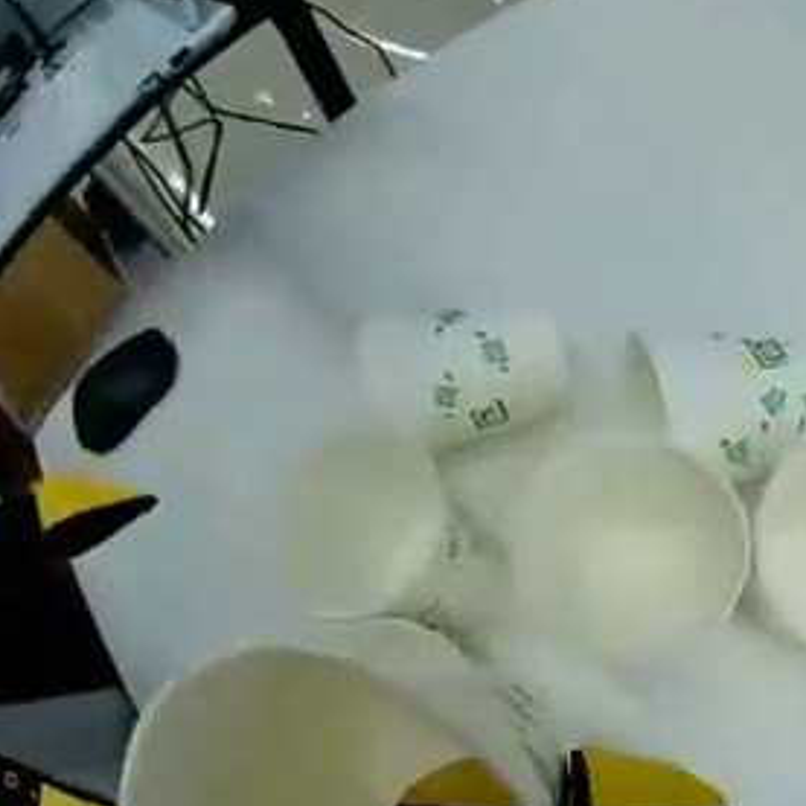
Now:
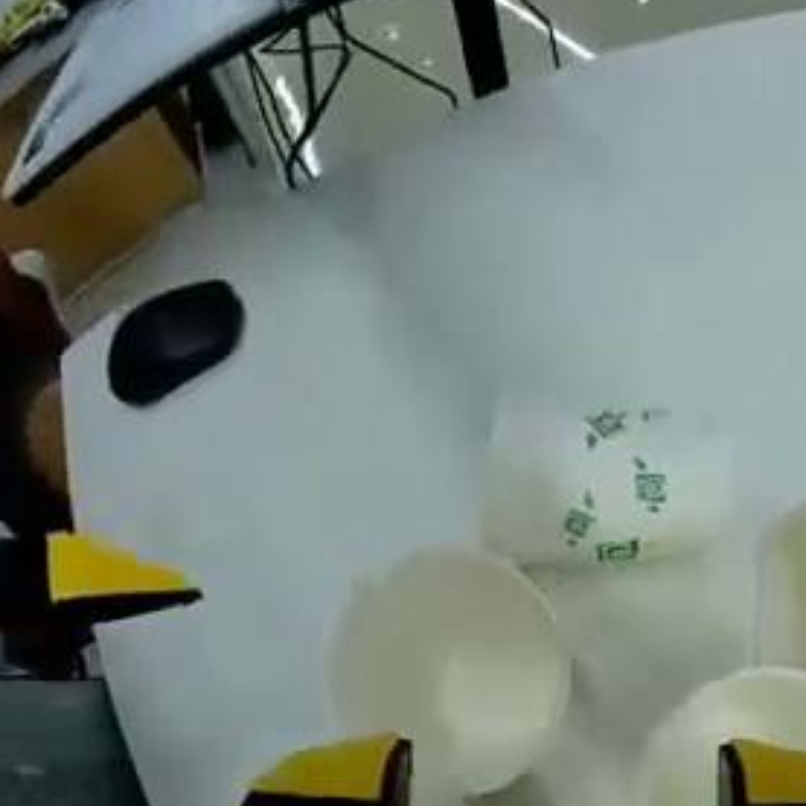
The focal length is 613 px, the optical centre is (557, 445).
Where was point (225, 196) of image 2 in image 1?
[144, 280]
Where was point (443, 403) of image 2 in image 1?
[345, 361]
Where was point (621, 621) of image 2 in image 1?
[522, 484]
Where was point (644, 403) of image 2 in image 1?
[505, 311]
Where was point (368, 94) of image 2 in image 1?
[246, 153]
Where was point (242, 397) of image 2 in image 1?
[189, 413]
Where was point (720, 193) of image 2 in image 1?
[542, 133]
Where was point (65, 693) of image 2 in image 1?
[92, 704]
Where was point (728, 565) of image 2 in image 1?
[604, 415]
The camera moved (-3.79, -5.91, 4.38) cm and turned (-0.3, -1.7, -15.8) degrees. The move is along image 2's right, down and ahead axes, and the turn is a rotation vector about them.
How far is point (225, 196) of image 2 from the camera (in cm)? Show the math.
Same point in image 1: (144, 280)
Lens distortion: too large to triangulate
Depth ≈ 144.5 cm
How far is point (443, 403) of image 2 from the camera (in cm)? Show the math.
Same point in image 1: (345, 361)
Lens distortion: too large to triangulate
Depth ≈ 29.1 cm
